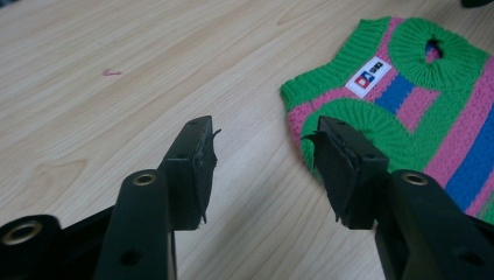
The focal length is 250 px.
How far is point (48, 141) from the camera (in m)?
0.15
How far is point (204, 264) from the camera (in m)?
0.12
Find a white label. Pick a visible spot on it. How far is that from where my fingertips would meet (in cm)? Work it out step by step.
Where the fingertips would meet: at (268, 156), depth ≈ 11.4 cm
White label: at (371, 72), depth ≈ 17.1 cm
Forward = object depth − fingertip depth = 17.1 − 11.4 = 5.7 cm
Right of the fingertips ≈ 7.5 cm
Down from the fingertips ≈ -5.3 cm
Straight-line distance = √(forward² + right² + down²) = √(5.7² + 7.5² + (-5.3)²) = 10.8 cm
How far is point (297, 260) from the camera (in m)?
0.12
